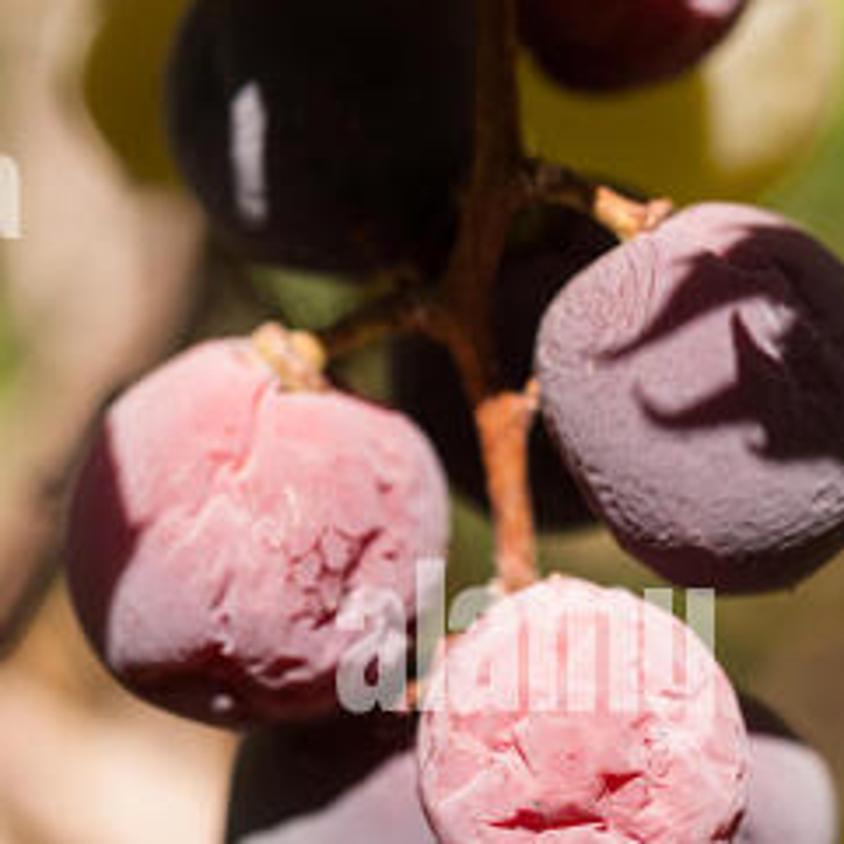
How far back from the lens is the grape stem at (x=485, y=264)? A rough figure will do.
12 cm
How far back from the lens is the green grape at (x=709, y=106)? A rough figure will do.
15 cm
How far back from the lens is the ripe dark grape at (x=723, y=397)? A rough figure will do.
12 cm
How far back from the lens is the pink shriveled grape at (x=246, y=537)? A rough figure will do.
12 cm
